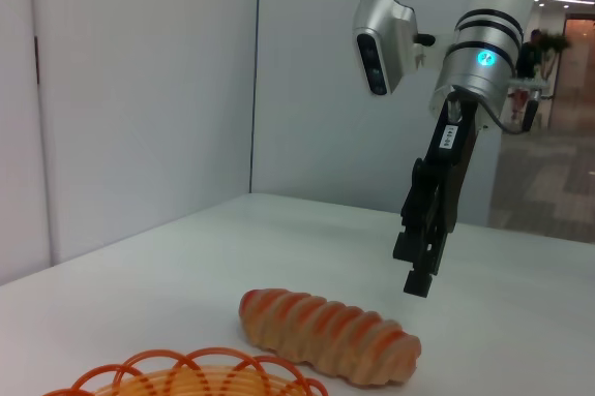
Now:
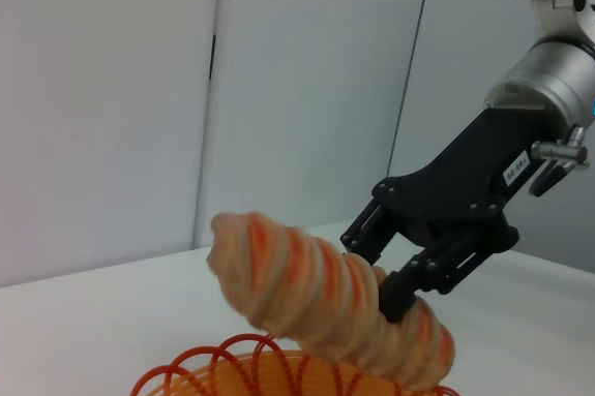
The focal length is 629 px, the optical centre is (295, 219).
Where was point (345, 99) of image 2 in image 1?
[194, 83]
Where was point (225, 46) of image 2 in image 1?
[49, 46]
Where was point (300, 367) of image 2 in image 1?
[166, 387]
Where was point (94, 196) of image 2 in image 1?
out of view
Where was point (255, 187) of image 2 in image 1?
[111, 189]
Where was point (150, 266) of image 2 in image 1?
[5, 293]
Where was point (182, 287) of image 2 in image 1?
[42, 312]
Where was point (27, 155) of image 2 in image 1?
out of view
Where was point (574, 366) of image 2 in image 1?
[438, 320]
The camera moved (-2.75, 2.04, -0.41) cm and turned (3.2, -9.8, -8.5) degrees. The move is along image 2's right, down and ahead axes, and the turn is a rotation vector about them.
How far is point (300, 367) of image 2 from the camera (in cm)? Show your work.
Same point in image 1: (166, 387)
Lens distortion: small
Without the rotation = (166, 387) rotated by (-3.2, 9.8, 8.5) degrees = (248, 408)
Parallax in x = 248 - 300 = -52 px
Pixels from centre = 248 - 295 = -47 px
Depth = (focal length * move right - pixels from centre * move ahead) / parallax = (629 * (-2.75) - (-47) * (-0.41)) / (-52) = (-1729.75 - 19.27) / (-52) = -1749.02 / (-52) = 33.6 cm
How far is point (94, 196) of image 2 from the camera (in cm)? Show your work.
Same point in image 1: out of view, so can't triangulate
Estimated depth ≈ 51.7 cm
